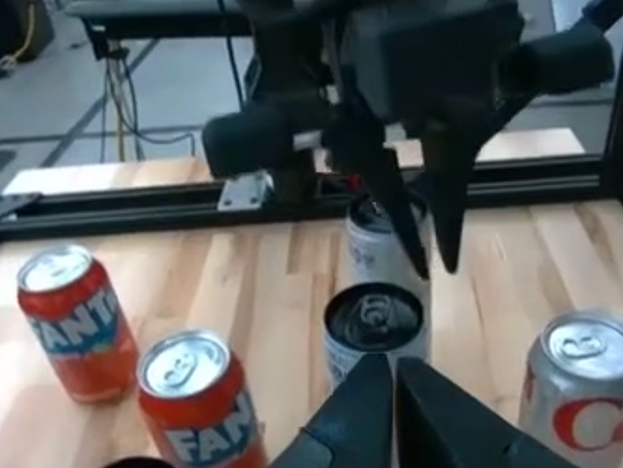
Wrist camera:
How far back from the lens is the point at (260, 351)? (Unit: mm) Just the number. 528
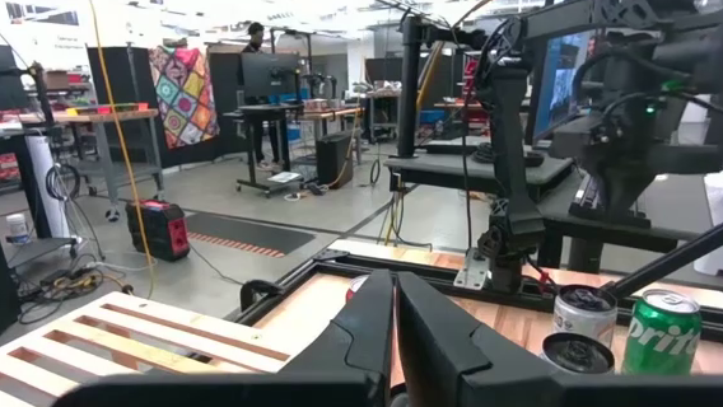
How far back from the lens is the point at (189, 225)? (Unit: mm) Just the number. 3630
